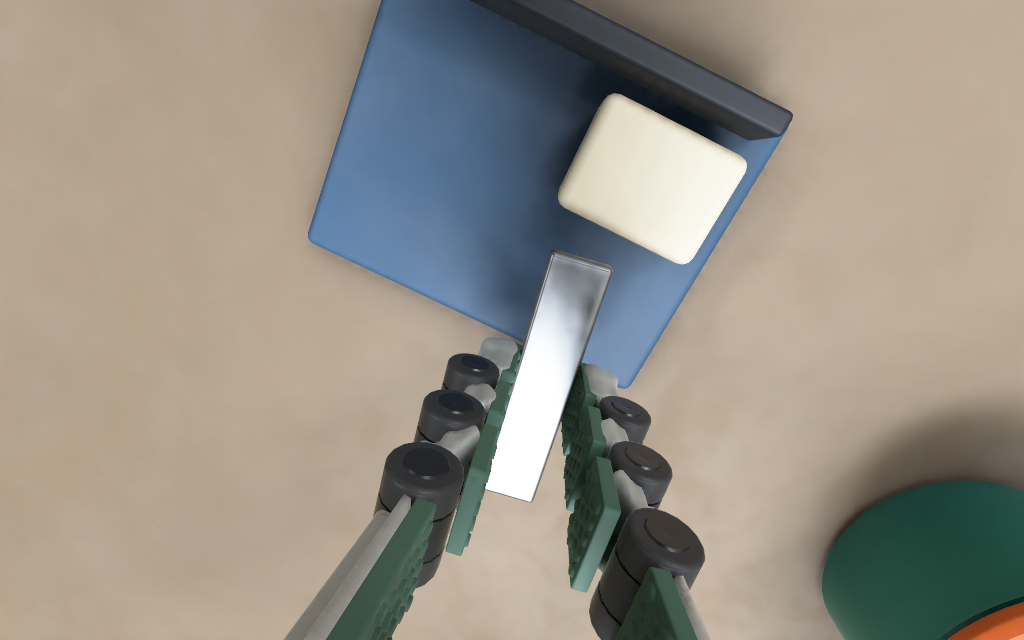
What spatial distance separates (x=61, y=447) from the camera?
0.26m

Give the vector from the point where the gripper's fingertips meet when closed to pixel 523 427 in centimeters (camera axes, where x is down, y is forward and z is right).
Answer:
(1.0, 1.8, -0.4)

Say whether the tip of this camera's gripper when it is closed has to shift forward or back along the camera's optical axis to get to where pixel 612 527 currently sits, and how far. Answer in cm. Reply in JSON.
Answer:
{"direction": "back", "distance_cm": 5.2}

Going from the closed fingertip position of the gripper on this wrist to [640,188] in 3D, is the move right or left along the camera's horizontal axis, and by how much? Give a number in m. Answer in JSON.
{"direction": "right", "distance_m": 0.032}

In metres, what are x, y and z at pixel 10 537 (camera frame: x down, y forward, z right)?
(0.125, 0.279, -0.289)

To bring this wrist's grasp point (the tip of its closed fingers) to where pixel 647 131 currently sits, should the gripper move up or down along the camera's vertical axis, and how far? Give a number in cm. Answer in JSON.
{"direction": "up", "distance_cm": 8.4}

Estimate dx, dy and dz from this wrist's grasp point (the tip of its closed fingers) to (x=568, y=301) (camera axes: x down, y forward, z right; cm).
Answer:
(-3.3, 0.3, 0.9)

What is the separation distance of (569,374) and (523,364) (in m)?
0.01

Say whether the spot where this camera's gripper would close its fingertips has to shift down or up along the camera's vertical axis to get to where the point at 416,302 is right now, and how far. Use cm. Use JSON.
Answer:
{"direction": "up", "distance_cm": 3.4}

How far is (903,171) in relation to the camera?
17.9cm

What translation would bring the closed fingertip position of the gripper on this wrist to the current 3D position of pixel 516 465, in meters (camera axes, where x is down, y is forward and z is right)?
(0.024, 0.023, -0.007)

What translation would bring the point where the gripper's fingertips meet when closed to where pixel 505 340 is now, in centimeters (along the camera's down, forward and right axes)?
(-2.0, 1.0, -1.1)

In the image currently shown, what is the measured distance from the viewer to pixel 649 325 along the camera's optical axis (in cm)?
19.5

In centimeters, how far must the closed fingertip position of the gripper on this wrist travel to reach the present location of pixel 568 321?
2.8

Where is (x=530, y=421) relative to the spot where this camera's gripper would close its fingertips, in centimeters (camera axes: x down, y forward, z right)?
(0.8, 1.7, -0.2)

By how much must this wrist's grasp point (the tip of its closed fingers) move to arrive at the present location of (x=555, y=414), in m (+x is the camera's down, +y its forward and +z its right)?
(0.005, 0.015, 0.006)

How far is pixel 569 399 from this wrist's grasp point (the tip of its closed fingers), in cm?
1.8

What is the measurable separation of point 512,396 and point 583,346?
1.15 inches

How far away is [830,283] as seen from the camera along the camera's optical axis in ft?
0.64

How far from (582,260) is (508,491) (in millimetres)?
87
